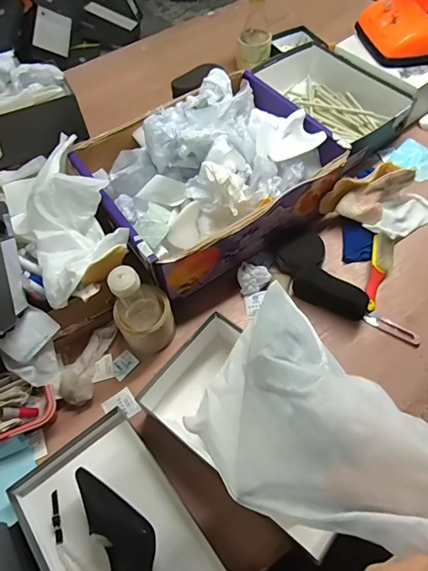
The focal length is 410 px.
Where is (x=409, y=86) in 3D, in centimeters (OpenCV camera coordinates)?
(39.5, -40.2, 82.0)

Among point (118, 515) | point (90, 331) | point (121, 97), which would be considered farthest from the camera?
point (121, 97)

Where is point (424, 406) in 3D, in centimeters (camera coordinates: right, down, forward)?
(32.0, 18.4, 61.8)

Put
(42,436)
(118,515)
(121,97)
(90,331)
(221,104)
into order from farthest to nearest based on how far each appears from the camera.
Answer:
(121,97)
(221,104)
(90,331)
(42,436)
(118,515)

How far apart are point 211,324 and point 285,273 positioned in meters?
0.167

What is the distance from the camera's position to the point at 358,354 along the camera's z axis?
0.662 meters

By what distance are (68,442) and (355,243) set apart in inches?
23.63

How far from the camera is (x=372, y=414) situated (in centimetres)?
34.1

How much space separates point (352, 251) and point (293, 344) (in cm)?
40.4

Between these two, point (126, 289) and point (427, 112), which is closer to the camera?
point (126, 289)

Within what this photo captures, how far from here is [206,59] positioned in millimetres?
1094

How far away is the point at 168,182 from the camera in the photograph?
72.1 centimetres

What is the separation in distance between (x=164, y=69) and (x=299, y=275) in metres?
0.738

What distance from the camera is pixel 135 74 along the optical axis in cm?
107.8

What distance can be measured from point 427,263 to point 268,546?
0.543 meters

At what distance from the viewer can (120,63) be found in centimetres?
106.6

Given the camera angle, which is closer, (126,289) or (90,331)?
(126,289)

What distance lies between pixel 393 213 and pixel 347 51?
0.400 metres

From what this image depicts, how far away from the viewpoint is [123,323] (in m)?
0.619

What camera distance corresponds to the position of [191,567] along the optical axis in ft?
1.715

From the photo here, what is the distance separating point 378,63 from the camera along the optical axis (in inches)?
33.61

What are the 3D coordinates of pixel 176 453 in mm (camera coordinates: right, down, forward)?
(-55, 249, 601)

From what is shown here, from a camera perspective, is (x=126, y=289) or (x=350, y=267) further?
(x=350, y=267)
